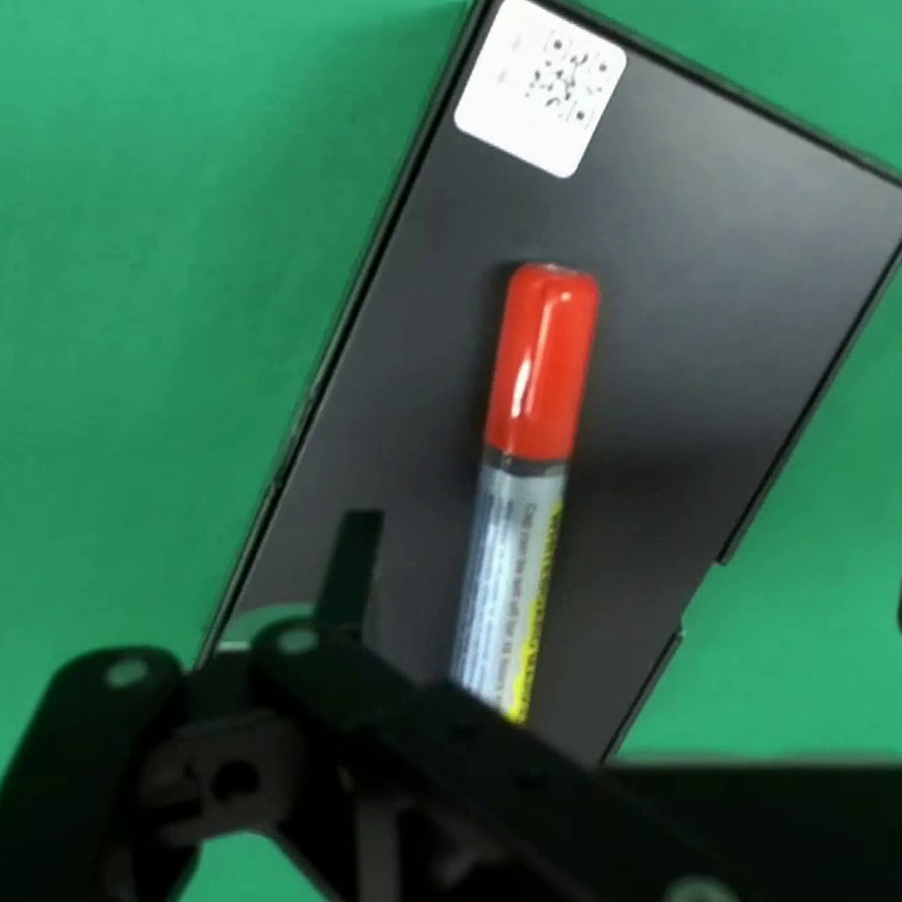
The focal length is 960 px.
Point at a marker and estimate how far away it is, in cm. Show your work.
Location: (545, 319)
Opposite edges: (479, 484), (560, 498)
Size in pixels = sqrt((560 - 479)^2 + (498 - 484)^2) = 82 px
Physical size: about 1.7 cm
Depth = focal length * physical size / size in pixels = 960 * 1.7 / 82 = 19.9 cm
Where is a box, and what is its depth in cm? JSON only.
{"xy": [603, 164], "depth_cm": 19.1}
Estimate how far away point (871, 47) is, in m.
0.26
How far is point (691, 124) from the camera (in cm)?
18.9
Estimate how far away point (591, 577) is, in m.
0.22
